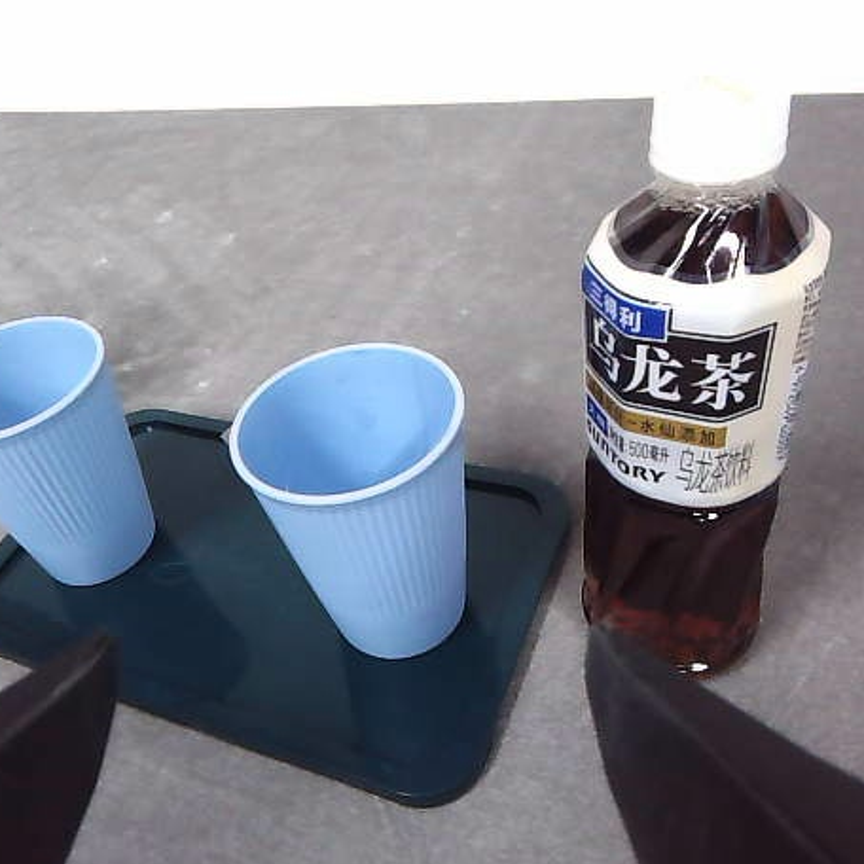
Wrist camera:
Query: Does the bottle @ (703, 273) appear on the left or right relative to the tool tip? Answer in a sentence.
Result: With respect to the fingers, the bottle is located on the right.
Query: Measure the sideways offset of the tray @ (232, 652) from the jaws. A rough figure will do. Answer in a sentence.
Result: Taken left-right from the claw, the tray is located 51 millimetres left.
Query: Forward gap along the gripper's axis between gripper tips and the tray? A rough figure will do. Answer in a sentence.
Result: The forward distance from the fingertips along the gripper's axis to the tray is 205 millimetres.
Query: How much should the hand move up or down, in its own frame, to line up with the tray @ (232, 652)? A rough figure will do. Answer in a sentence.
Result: In the gripper frame, the vertical correction needed to align with the tray @ (232, 652) is 140 millimetres down.
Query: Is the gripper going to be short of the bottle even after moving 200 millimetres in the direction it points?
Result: No.
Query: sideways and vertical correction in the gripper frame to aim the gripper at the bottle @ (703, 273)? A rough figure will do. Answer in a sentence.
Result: In the tool frame, pointing the fingers straight at the bottle @ (703, 273) calls for a shift of 85 millimetres right and 37 millimetres up.
